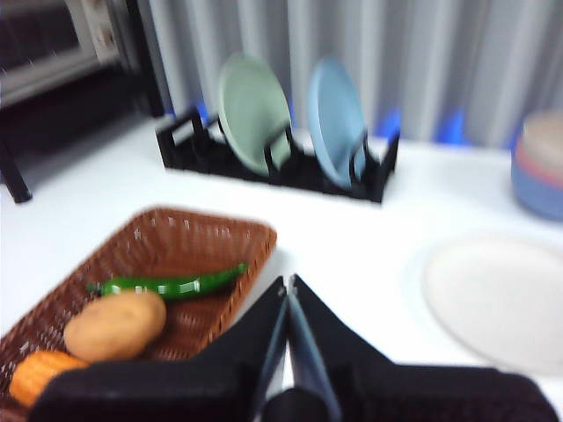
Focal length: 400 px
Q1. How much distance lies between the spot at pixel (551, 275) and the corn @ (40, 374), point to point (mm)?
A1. Estimated: 533 mm.

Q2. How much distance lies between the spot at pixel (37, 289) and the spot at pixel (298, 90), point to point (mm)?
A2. Estimated: 554 mm.

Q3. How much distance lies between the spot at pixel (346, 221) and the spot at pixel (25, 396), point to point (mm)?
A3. Estimated: 419 mm.

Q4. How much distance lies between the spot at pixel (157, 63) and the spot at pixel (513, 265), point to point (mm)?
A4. Estimated: 783 mm.

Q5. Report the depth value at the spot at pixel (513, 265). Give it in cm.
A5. It's roughly 48.2 cm from the lens.

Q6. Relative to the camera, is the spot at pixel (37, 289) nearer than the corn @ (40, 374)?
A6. no

